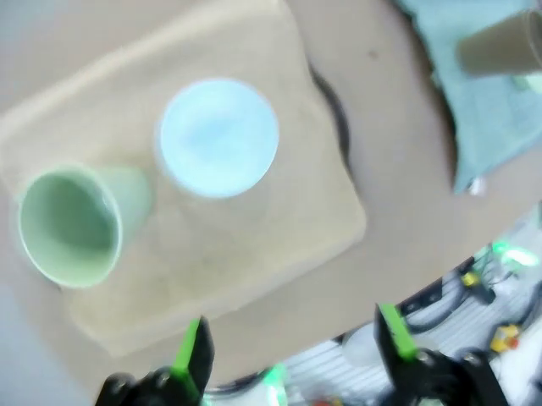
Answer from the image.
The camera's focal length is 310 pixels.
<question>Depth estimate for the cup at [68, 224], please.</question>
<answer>The cup at [68, 224] is at a depth of 23.2 centimeters.</answer>
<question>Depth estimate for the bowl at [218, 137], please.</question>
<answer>The bowl at [218, 137] is at a depth of 28.6 centimeters.</answer>
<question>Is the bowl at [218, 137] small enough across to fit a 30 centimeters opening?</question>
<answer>yes</answer>
